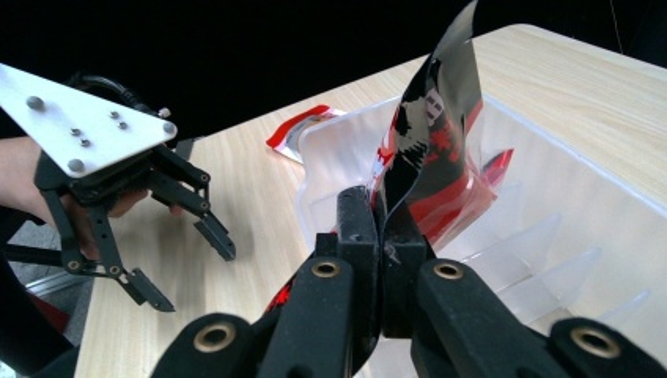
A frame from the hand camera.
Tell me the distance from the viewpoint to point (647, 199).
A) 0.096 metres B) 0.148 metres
B)
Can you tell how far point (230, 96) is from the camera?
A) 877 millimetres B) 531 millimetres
A)
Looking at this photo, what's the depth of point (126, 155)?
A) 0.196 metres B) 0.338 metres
A)
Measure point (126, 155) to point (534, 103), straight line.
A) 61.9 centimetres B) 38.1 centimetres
B)
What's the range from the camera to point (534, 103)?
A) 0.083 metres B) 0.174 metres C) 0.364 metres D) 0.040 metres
C)
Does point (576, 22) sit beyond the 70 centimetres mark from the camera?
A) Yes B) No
A)
